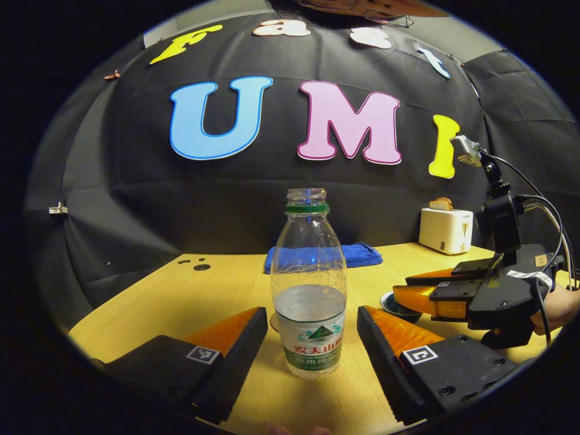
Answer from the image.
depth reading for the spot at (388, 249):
58 centimetres
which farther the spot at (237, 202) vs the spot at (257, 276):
the spot at (237, 202)
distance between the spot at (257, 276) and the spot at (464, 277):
41 centimetres
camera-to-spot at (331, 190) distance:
54 centimetres
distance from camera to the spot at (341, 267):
13 centimetres
